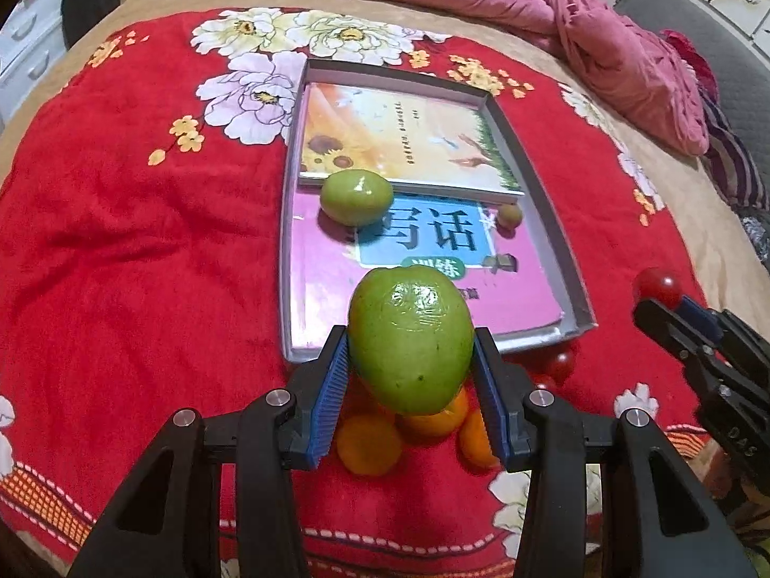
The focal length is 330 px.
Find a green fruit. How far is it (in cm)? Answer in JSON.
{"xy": [409, 329], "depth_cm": 9.6}
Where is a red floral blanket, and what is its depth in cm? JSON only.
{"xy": [138, 207], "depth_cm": 18.3}
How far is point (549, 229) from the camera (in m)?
0.29
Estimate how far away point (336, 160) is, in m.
0.25
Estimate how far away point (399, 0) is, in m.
0.54
